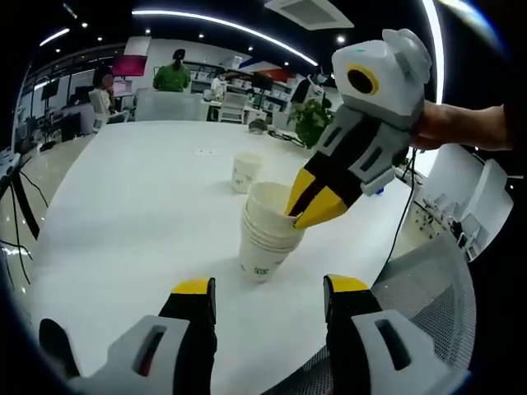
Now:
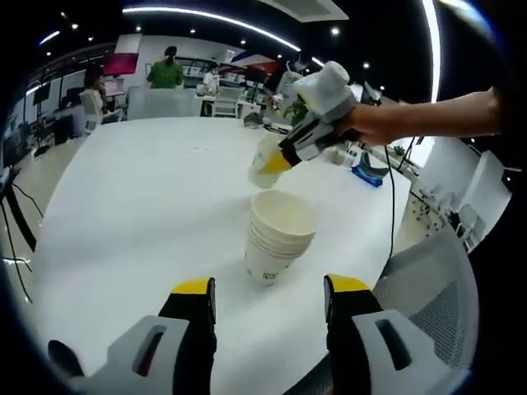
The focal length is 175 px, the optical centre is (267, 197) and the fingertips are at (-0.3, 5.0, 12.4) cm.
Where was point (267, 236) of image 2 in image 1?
[260, 228]
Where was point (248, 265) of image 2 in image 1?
[241, 260]
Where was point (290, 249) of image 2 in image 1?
[282, 242]
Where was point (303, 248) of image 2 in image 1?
[295, 241]
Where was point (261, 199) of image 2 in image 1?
[255, 191]
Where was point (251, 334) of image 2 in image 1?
[244, 329]
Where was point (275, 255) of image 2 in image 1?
[267, 249]
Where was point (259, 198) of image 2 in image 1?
[253, 190]
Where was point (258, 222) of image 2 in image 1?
[252, 215]
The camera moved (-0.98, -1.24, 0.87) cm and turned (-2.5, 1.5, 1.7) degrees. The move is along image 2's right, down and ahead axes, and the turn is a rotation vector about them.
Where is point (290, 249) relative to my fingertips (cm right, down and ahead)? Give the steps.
Match in image 1: (282, 242)
Lens distortion: small
With the camera's turn undone = (282, 242) rotated by (2.5, -1.5, -1.7) degrees = (278, 233)
Disparity in y = 233 - 249 = -16 px
Pixels from centre = 233 - 197 = 36 px
Depth = (focal length * move down - pixels from centre * move ahead) / disparity = (175 * (-1.24) - 36 * 0.87) / (-16) = (-217 - 31.32) / (-16) = -248.32 / (-16) = 15.5 cm
Right of the camera: about 2.1 cm
Down from the camera: about 4.8 cm
Offset = (right, down, depth) - fingertips = (2.1, 4.8, 15.5) - (-0.3, 5.0, 12.4) = (2.4, -0.2, 3.1) cm
If I closed now, would that point be between the fingertips? no
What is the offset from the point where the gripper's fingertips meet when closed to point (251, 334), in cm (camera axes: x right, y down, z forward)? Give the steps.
Match in image 1: (244, 329)
Lens distortion: too large to triangulate
Estimated depth: about 15.8 cm
Right of the camera: about -1.9 cm
Down from the camera: about 16.1 cm
Offset = (right, down, depth) - fingertips = (-1.9, 16.1, 15.8) - (-0.3, 5.0, 12.4) = (-1.6, 11.1, 3.4) cm
If I closed now, would that point be between the fingertips? no
